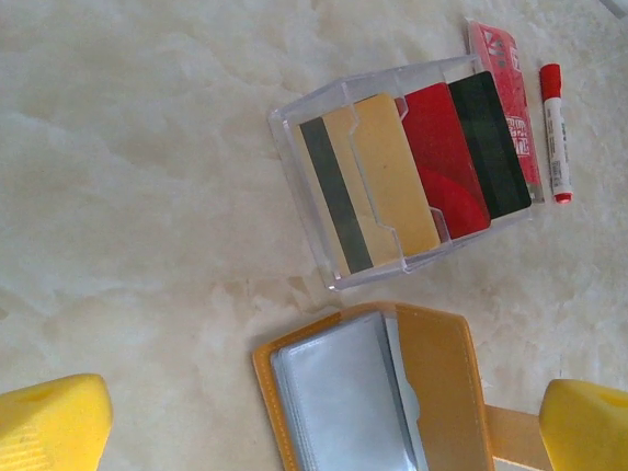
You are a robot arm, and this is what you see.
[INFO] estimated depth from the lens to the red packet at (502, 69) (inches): 15
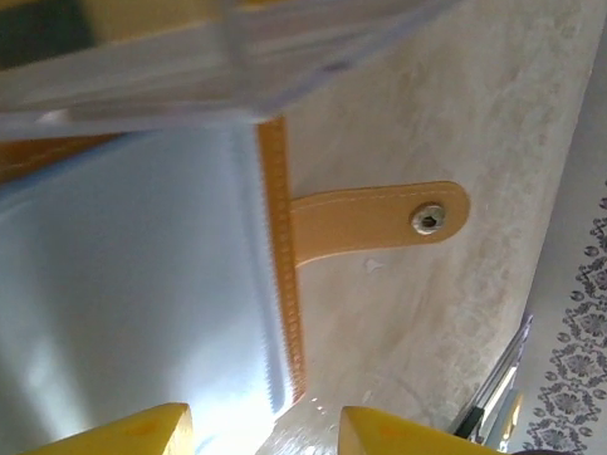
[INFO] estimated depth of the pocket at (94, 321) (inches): 3
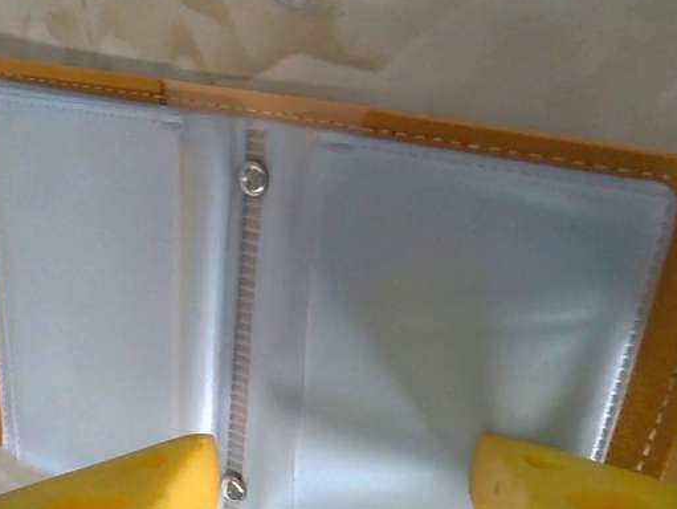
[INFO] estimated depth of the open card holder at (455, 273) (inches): 3
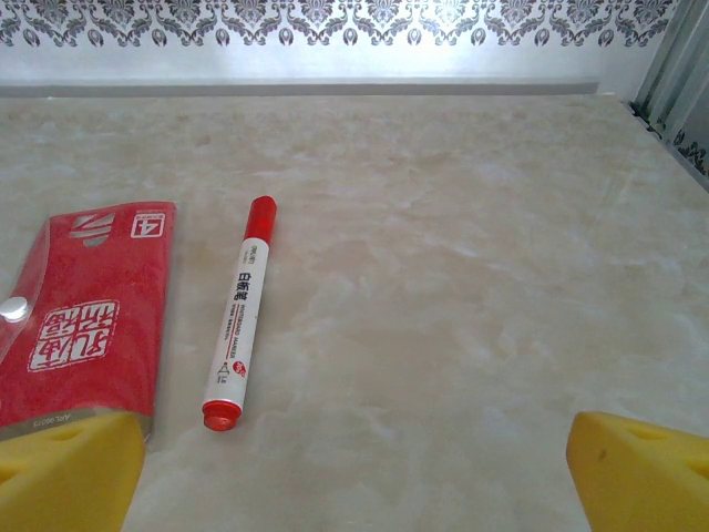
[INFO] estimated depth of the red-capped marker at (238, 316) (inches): 8
